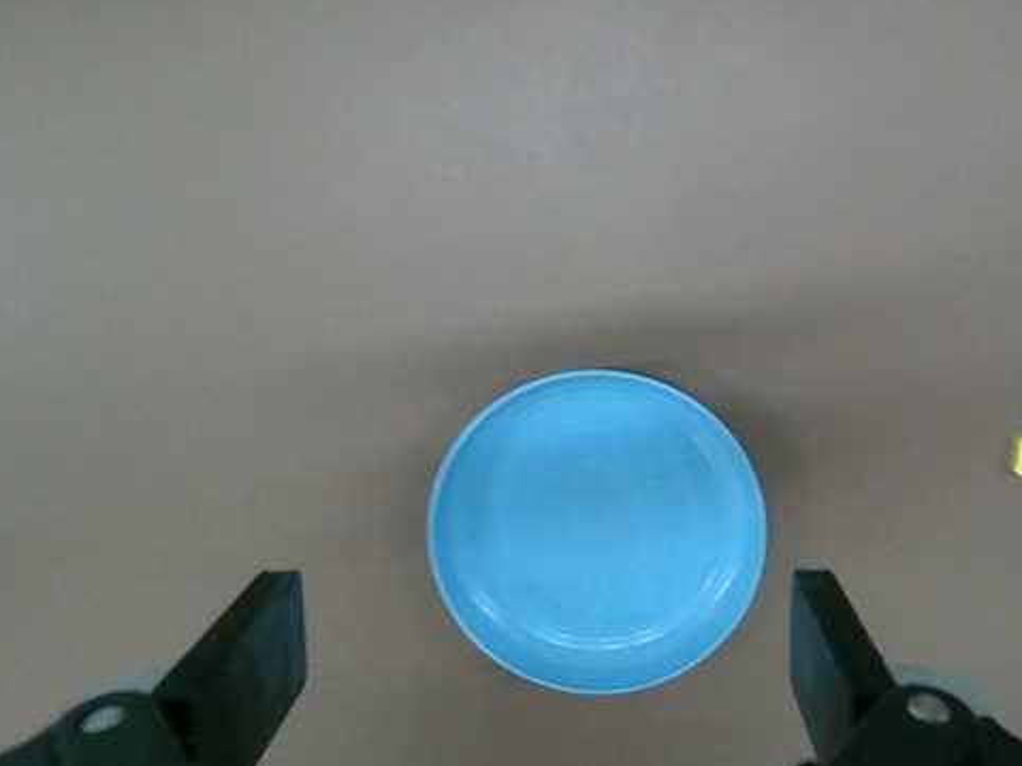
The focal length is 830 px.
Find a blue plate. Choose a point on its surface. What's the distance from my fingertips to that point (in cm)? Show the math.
Where the fingertips would meet: pixel (549, 588), depth ≈ 16.4 cm
Blue plate: pixel (598, 513), depth ≈ 50.1 cm
Forward = object depth − fingertip depth = 50.1 − 16.4 = 33.7 cm
Right of the fingertips ≈ 0.8 cm
Down from the fingertips ≈ 8.1 cm
Total distance = √(forward² + right² + down²) = √(33.7² + 0.8² + 8.1²) = 34.7 cm
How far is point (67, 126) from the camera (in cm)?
48.4
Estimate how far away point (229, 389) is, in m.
0.50
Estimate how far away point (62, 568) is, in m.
0.51
